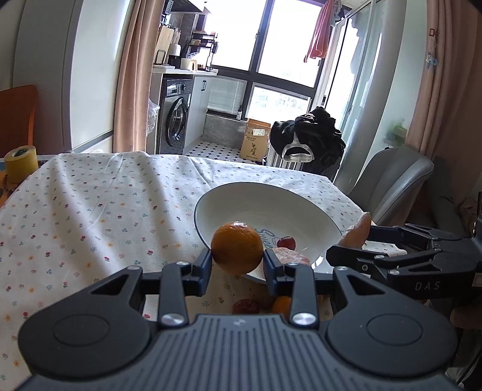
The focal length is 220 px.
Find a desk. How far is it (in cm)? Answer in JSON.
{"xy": [90, 204], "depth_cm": 28.3}
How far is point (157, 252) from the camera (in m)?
0.249
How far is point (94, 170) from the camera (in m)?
0.367
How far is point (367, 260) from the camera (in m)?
0.144
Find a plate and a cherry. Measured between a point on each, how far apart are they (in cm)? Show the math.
Plate: pixel (241, 198), depth ≈ 34.5 cm
Cherry: pixel (286, 242), depth ≈ 27.6 cm
Offset in the image plane ≈ 8.0 cm
Depth offset = 34.5 − 27.6 = 6.9 cm
Total distance = √(offset in the image plane² + depth offset²) = √(8.0² + 6.9²) = 10.6 cm
